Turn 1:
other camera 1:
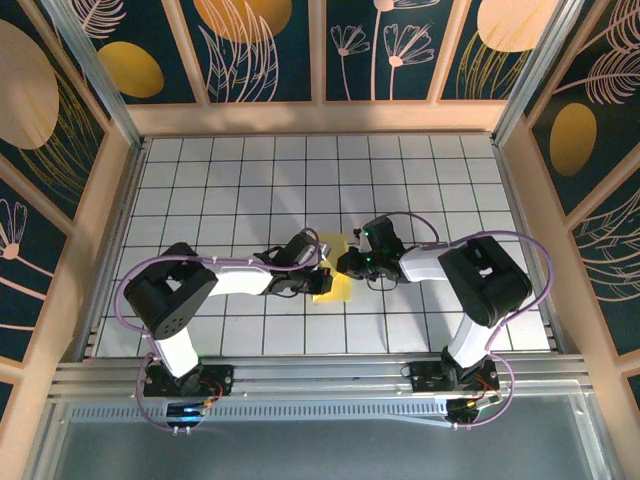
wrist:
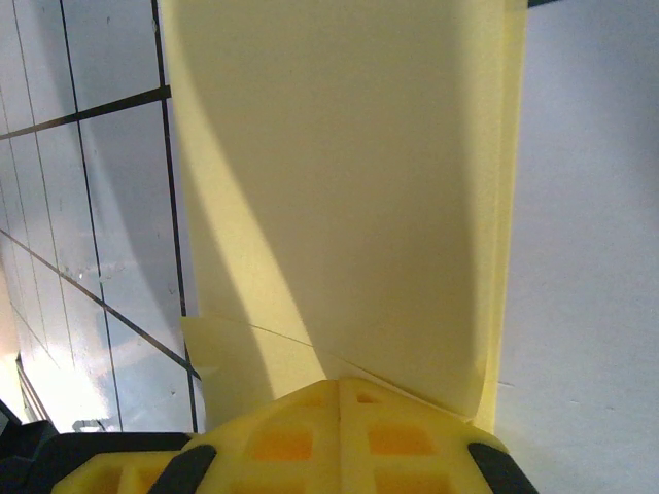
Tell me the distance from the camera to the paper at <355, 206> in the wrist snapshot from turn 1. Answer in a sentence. Its depth is about 0.082 m.
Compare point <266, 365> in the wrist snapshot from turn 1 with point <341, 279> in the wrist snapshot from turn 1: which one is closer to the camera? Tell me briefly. Point <341, 279> in the wrist snapshot from turn 1, I think.
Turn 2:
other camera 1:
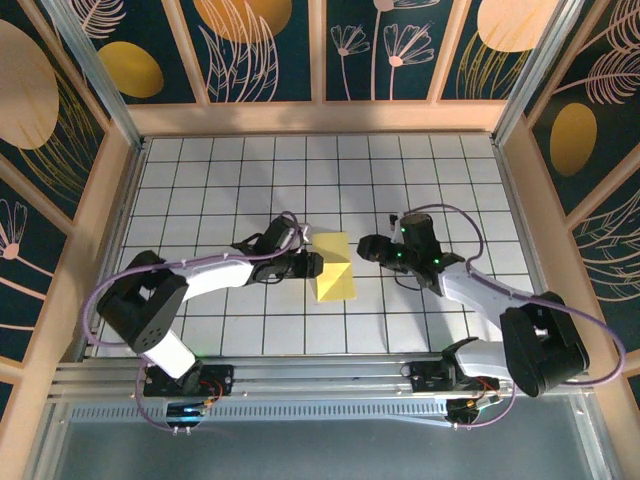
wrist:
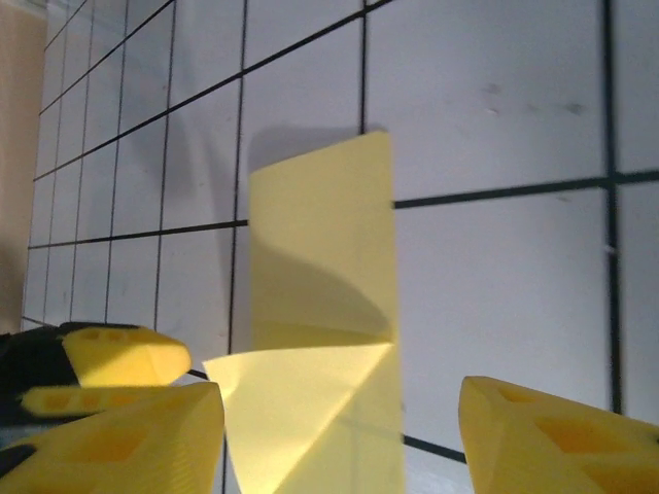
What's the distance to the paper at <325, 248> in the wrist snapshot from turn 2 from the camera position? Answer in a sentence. The depth is 0.207 m.
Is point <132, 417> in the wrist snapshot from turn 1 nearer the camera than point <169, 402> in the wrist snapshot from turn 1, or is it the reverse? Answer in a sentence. Point <169, 402> in the wrist snapshot from turn 1 is closer to the camera.
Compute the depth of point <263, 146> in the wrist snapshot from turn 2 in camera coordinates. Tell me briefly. Close to 0.246 m.
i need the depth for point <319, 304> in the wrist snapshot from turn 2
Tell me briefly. Close to 0.207 m.
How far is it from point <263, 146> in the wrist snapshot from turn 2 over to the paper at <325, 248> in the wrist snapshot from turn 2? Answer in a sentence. My estimate is 0.083 m.
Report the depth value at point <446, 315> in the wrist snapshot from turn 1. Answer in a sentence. Point <446, 315> in the wrist snapshot from turn 1 sits about 0.072 m away.
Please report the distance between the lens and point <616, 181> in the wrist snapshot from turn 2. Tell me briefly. 0.128 m from the camera.
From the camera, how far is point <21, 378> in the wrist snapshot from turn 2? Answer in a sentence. Its depth is about 0.189 m.
